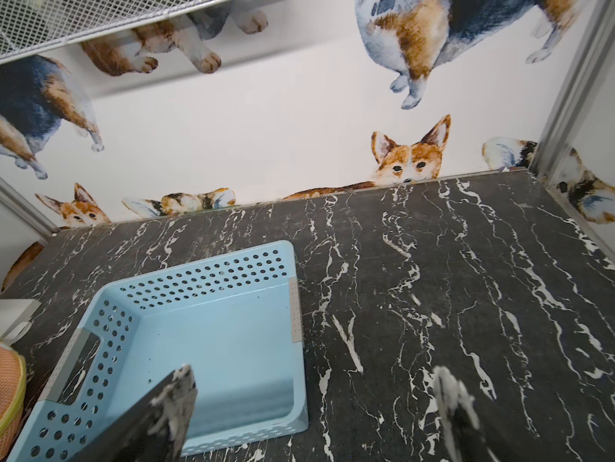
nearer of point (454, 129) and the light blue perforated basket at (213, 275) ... light blue perforated basket at (213, 275)
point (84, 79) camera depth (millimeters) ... 482
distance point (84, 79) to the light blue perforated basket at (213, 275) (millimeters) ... 418
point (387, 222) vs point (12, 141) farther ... point (12, 141)
